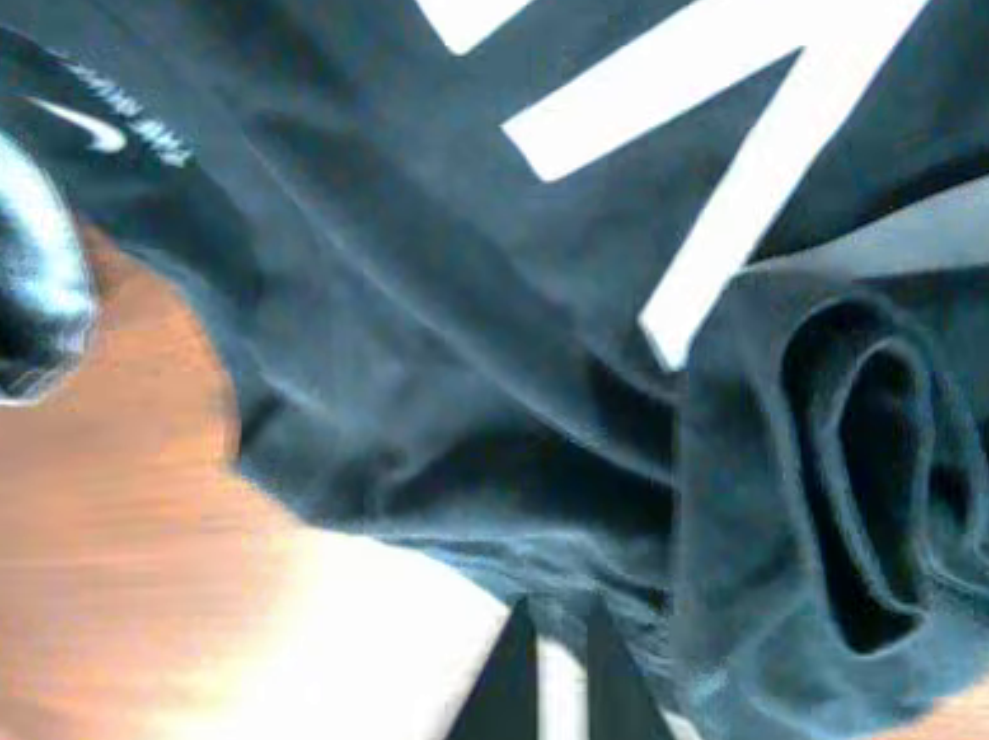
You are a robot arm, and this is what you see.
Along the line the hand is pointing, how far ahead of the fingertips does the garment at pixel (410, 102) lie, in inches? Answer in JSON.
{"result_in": 4.1}
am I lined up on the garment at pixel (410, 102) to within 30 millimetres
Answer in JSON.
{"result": false}
